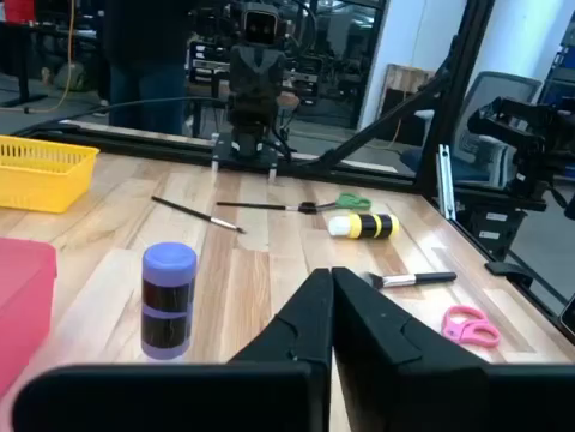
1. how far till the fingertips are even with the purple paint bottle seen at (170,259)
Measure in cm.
12.3 cm
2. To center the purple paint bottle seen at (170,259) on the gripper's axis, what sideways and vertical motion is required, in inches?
3.6 in to the left; 2.0 in down
